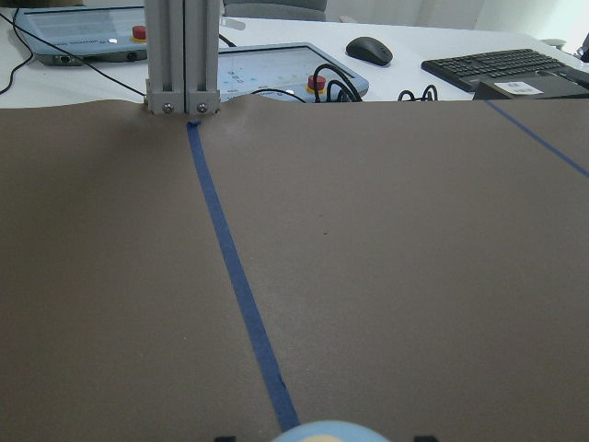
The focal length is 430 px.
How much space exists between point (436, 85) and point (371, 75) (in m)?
0.13

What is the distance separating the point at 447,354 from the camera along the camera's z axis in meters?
0.24

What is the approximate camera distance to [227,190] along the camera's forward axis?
0.34 metres

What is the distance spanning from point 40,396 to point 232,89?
537 mm

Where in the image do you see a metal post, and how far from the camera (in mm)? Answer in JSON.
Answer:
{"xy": [183, 54], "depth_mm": 384}

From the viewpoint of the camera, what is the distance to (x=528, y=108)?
0.56 metres

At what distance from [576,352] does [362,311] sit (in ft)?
0.44

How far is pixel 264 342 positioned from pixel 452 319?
0.389ft

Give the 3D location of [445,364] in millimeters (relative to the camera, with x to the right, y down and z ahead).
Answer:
(85, 79, 240)

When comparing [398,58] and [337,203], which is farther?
[398,58]

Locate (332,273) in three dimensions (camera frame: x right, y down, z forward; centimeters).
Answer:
(2.5, 3.3, 28.3)

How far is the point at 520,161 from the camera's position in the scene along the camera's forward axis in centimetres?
44.4

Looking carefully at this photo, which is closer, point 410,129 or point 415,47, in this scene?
point 410,129

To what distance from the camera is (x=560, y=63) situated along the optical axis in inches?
38.07

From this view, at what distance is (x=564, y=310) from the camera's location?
0.28 metres

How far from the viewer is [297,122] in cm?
44.2

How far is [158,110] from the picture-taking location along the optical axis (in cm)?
40.4

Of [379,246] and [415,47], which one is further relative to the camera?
[415,47]
